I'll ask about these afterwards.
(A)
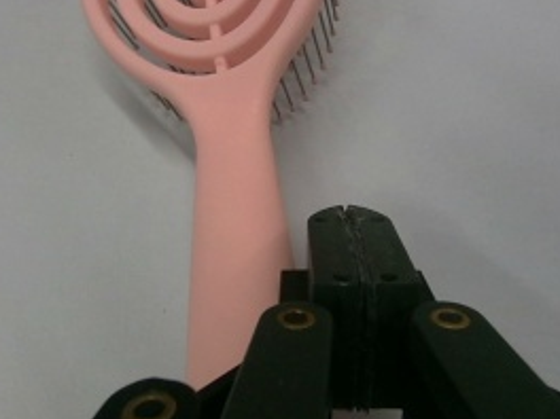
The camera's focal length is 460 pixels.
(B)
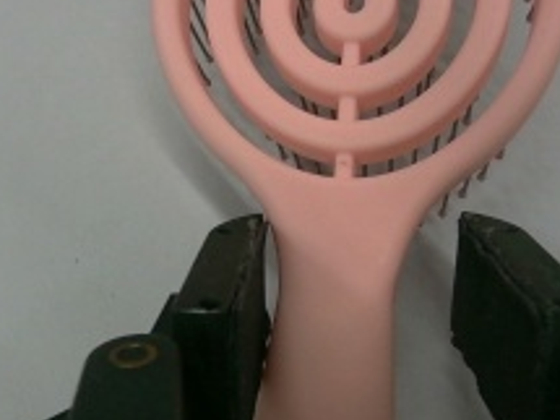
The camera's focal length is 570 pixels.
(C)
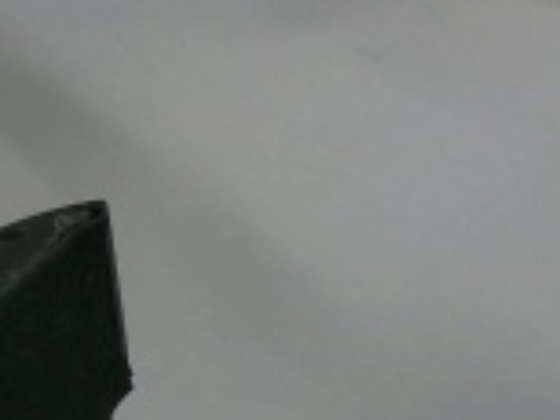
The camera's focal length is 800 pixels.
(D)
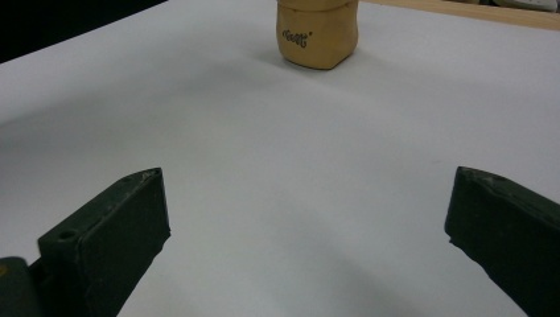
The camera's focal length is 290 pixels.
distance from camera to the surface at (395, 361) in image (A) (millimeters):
72
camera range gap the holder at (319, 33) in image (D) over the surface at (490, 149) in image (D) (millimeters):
77
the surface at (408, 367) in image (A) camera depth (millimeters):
71
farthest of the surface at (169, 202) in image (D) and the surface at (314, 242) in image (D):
surface at (169, 202) in image (D)
